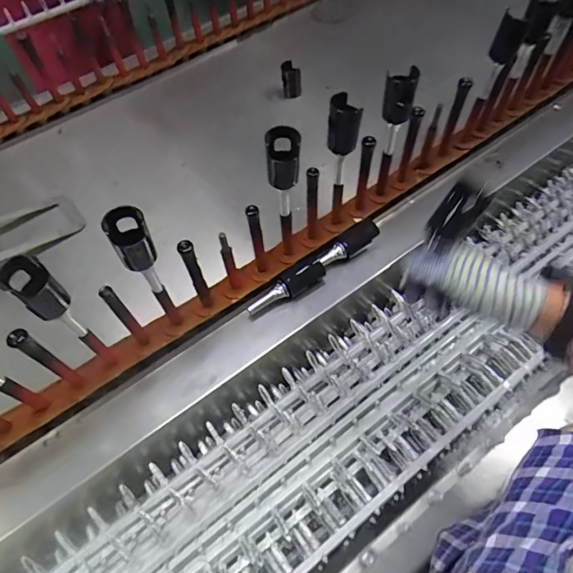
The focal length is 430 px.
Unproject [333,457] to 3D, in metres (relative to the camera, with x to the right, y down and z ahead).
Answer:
(0.069, 0.250, 0.621)

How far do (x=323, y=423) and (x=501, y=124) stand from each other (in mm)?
642

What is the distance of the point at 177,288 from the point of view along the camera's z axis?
2.919ft

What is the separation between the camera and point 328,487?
0.612 m

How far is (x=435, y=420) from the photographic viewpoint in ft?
2.228

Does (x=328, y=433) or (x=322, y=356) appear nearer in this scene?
(x=328, y=433)

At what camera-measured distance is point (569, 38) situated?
79.2 cm

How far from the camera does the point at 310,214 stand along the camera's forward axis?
655 millimetres

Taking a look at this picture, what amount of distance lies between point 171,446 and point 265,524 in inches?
7.16

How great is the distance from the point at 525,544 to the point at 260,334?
1.523 ft

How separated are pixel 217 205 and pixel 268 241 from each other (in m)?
0.123

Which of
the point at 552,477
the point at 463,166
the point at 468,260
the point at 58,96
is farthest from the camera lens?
the point at 58,96

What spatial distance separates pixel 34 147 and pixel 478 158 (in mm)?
924

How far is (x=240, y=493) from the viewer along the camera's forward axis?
1.982 feet

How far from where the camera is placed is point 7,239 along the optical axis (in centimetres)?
88.4

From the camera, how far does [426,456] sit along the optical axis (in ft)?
2.016

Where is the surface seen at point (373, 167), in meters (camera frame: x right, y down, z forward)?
(0.149, -0.203, 0.724)

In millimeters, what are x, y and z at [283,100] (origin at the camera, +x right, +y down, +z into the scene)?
(-6, -404, 923)

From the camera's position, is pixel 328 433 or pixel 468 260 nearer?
pixel 468 260

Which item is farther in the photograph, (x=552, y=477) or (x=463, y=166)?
(x=463, y=166)

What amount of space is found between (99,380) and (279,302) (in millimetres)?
277

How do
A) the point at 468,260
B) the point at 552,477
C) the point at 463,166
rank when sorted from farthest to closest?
the point at 463,166, the point at 468,260, the point at 552,477

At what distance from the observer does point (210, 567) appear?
56.6 centimetres
